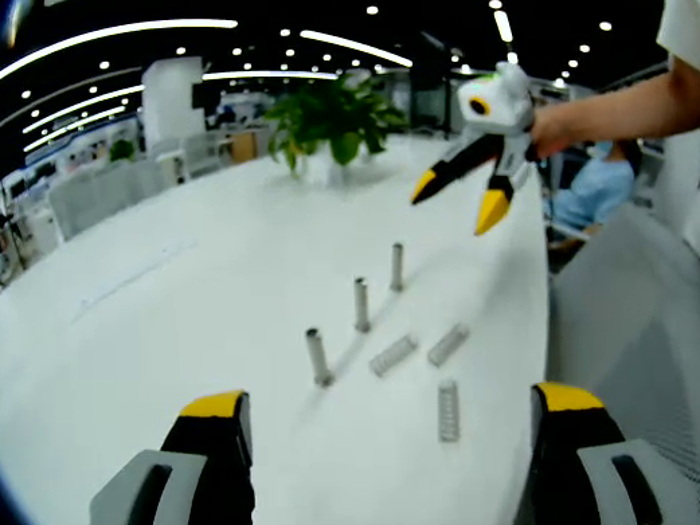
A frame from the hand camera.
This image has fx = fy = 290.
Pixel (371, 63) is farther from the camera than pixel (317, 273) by 178.6 in.
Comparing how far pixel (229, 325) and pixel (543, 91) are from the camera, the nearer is pixel (229, 325).
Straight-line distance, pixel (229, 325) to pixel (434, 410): 8.9 in.
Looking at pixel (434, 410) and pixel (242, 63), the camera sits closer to pixel (434, 410).
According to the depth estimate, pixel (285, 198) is 26.3 in from the camera.
